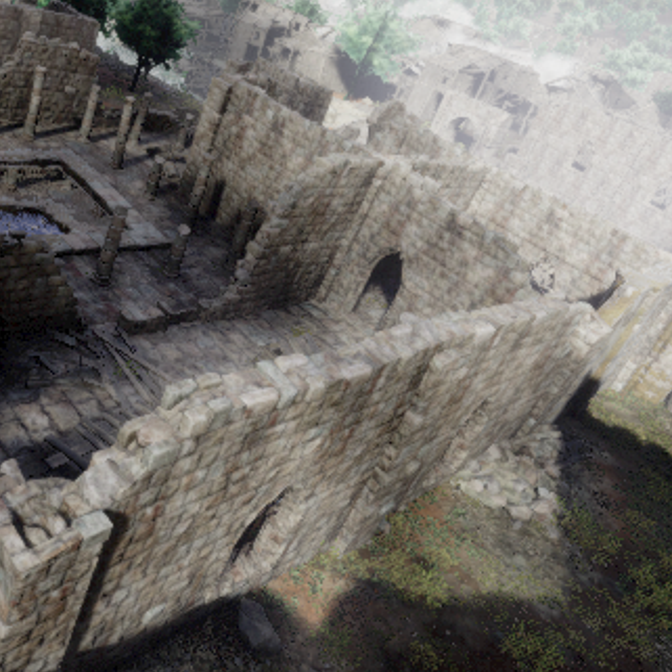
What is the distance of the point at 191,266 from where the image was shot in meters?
28.5

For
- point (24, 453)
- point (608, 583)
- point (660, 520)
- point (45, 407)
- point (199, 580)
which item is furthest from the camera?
point (660, 520)

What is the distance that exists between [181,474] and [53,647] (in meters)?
3.21

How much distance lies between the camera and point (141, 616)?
12.6m

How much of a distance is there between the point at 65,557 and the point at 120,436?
70.1 inches

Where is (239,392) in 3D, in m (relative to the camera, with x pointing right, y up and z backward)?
(-1.61, -0.88, -10.81)

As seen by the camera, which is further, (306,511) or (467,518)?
(467,518)

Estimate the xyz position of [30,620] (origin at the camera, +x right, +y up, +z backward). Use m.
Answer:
(-4.21, -3.87, -9.01)

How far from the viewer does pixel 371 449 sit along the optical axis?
1591 centimetres

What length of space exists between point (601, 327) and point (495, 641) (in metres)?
10.9

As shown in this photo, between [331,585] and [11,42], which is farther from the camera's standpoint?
[11,42]

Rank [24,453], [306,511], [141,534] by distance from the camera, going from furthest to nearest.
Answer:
[24,453] > [306,511] > [141,534]

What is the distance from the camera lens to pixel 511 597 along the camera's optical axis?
19402 millimetres

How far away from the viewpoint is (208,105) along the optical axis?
106ft

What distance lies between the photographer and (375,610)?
1726cm

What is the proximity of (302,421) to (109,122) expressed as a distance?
3357cm

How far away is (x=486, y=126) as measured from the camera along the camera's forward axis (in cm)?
7686

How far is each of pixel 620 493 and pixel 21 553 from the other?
21915 millimetres

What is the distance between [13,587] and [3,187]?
24991 millimetres

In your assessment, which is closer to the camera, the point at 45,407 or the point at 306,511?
the point at 306,511

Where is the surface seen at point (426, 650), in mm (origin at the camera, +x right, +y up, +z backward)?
(1809, -6996, -16795)

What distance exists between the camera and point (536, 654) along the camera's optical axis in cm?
1811

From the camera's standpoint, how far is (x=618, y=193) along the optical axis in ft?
229
